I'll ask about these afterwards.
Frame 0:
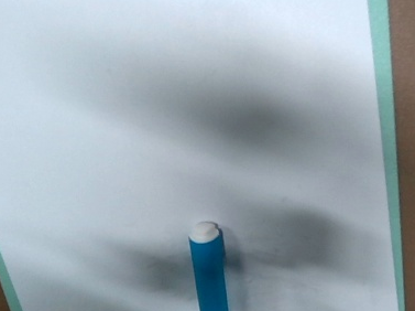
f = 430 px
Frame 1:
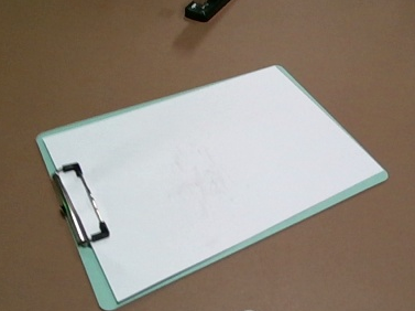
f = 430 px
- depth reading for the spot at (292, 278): 357 mm
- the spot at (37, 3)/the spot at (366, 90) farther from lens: the spot at (37, 3)
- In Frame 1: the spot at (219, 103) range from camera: 514 mm
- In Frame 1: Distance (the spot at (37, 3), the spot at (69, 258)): 442 mm
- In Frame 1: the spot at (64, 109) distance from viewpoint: 506 mm
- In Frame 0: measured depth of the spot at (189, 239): 218 mm
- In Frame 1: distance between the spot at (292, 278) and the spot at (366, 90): 295 mm
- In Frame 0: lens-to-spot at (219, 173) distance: 217 mm
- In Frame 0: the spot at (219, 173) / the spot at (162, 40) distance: 69 mm
